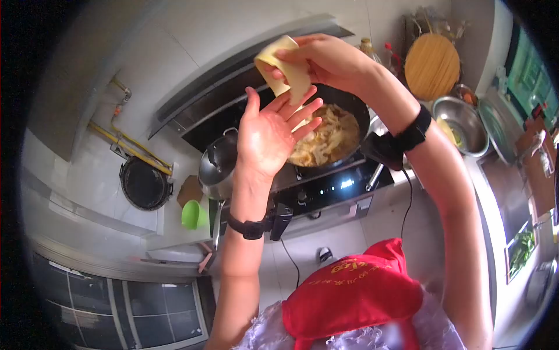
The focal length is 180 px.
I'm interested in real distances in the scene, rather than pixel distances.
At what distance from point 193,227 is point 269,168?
72.7 cm

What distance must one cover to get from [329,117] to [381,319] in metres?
0.731

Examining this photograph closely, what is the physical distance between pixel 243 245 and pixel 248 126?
0.623 ft

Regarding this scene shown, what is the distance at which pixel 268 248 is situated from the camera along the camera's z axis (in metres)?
1.462

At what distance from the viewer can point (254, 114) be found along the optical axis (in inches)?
9.38

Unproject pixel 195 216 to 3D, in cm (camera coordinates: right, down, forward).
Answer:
(-48.7, 16.4, 77.6)

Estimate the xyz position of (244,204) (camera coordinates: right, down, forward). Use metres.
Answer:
(-0.075, 0.032, 0.259)

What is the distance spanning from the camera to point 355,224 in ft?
4.388

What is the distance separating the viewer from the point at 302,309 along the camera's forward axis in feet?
0.741

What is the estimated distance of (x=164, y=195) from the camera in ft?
3.207

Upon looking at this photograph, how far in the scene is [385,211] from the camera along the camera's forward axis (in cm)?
125.2

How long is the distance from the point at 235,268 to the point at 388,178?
0.672 metres

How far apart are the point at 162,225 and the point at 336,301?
1.157m

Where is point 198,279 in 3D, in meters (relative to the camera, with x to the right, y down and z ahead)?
(-1.090, 1.093, 1.613)

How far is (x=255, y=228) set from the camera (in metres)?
0.277

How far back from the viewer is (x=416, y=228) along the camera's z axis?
5.584ft

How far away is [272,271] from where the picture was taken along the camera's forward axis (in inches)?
53.32

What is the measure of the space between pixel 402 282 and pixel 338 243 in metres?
1.210
